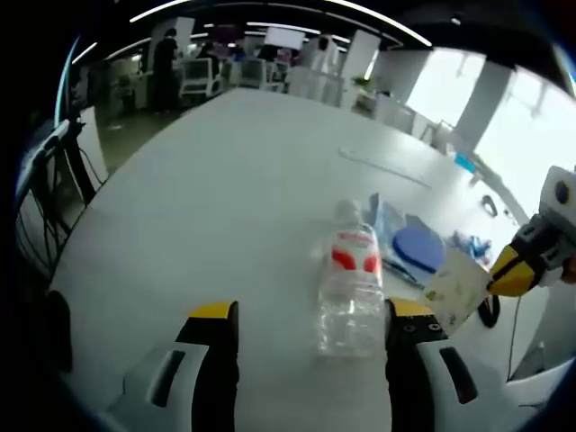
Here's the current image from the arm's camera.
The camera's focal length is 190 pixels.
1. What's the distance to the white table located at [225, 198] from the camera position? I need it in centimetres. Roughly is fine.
24 cm
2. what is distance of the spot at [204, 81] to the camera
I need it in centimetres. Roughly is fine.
165 cm
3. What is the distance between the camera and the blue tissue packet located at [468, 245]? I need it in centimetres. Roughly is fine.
27 cm
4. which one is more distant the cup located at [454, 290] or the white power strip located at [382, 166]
the white power strip
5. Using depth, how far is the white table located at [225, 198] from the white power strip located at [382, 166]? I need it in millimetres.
379 mm
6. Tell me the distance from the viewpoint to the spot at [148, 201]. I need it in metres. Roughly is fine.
0.20 m
